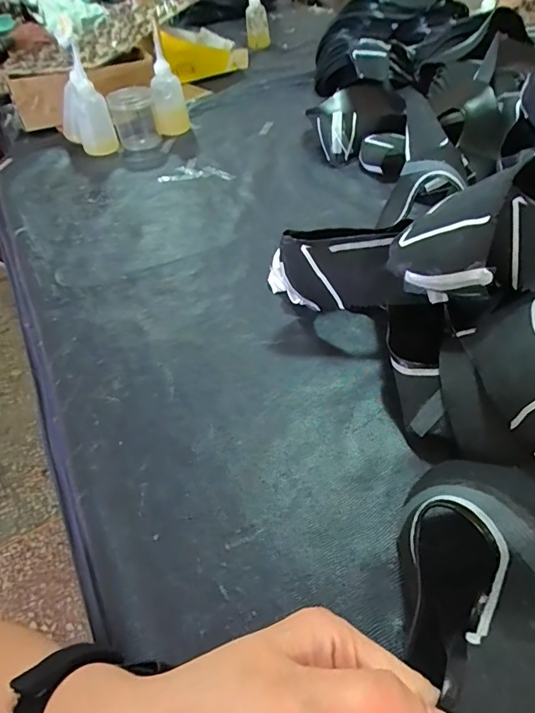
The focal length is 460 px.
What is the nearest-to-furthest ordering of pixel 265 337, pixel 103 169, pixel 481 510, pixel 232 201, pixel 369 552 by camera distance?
pixel 481 510, pixel 369 552, pixel 265 337, pixel 232 201, pixel 103 169

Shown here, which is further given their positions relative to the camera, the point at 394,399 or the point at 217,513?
the point at 394,399

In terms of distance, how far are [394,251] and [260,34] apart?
1.228 metres

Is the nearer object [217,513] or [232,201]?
[217,513]

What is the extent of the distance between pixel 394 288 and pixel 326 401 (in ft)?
0.415

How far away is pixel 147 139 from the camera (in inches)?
36.06

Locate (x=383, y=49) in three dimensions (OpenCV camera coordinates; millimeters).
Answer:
(234, -620, 933)

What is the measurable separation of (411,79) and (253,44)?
55.0cm

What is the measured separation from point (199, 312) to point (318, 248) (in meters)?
0.161

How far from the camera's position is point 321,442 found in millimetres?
387

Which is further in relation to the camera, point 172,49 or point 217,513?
point 172,49

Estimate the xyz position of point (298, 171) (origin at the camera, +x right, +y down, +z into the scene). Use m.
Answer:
(0.051, -0.304, 0.759)

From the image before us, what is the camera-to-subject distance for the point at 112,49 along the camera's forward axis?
1.043 meters

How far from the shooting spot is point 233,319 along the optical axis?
51.0 centimetres

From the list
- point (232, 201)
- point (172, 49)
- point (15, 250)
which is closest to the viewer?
point (15, 250)

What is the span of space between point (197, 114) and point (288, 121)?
0.643 feet

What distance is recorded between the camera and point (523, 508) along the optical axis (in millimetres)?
268

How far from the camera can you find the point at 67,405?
432mm

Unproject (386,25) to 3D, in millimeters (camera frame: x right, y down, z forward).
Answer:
(262, -728, 1015)

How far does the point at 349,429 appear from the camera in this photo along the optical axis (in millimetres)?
394

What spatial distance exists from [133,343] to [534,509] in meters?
0.378

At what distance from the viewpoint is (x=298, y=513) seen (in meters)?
0.345

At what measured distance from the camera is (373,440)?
1.258 feet
